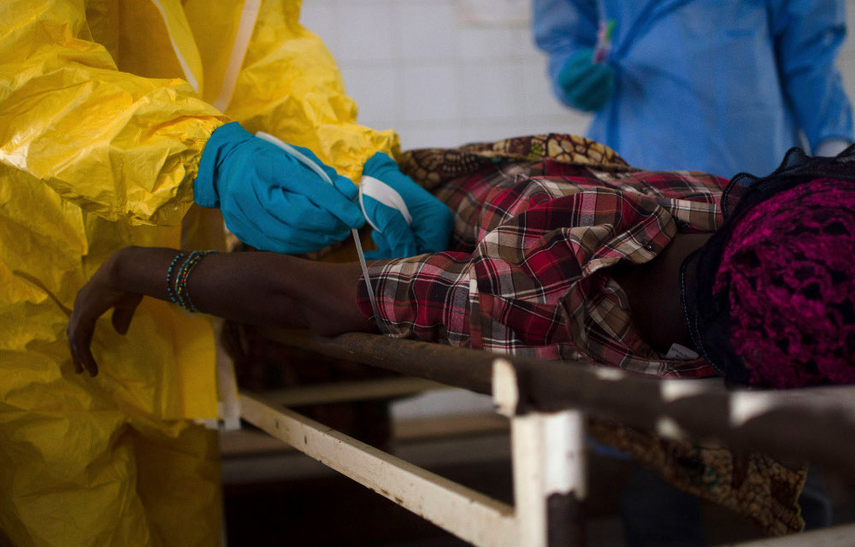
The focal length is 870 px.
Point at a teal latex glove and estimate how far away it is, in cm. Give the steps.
Location: (274, 193)
Opposite edges: (202, 159), (357, 227)
Size in pixels = √((357 − 202)² + (227 − 159)²) = 169 px
Physical size ≈ 15.4 cm
Distance from the camera = focal length × physical size / size in pixels = 870 × 15.4 / 169 = 79.3 cm
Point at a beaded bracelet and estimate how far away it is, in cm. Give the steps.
Location: (184, 279)
Opposite edges: (180, 306), (195, 250)
Size in pixels = √((195 − 180)² + (306 − 250)²) = 58 px
Physical size ≈ 5.4 cm
Distance from the camera = focal length × physical size / size in pixels = 870 × 5.4 / 58 = 81.0 cm
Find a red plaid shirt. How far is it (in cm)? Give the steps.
Location: (545, 261)
Opposite edges: (361, 308), (720, 218)
Size in pixels = √((720 − 361)² + (308 − 218)²) = 370 px
Physical size ≈ 31.0 cm
Distance from the camera = focal length × physical size / size in pixels = 870 × 31.0 / 370 = 72.9 cm
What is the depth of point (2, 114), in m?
0.79
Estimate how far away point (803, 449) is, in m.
0.47
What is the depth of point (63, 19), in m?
0.80
